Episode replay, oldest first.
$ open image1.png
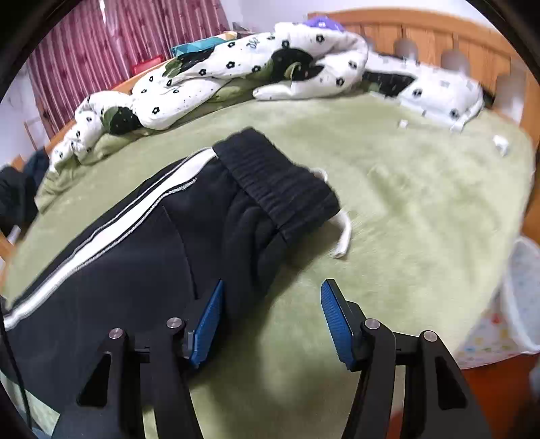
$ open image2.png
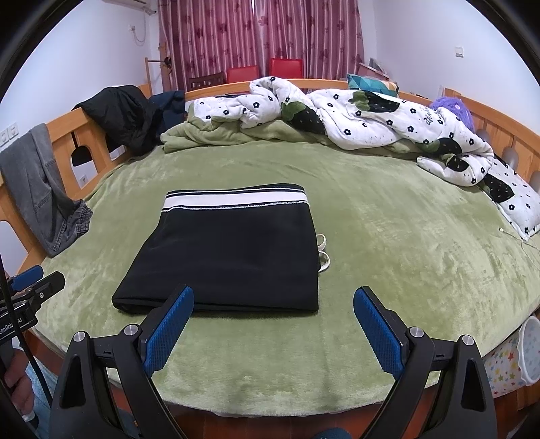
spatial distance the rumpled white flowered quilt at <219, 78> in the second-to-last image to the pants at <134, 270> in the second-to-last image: 0.61 m
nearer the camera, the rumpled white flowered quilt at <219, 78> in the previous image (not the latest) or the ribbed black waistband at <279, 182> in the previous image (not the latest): the ribbed black waistband
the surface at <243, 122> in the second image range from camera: 0.77 m
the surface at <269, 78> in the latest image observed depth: 0.71 m
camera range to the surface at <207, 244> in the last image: 0.34 m
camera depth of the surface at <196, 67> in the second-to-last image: 0.46 m
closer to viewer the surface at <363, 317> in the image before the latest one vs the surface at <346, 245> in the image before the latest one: the surface at <363, 317> in the image before the latest one
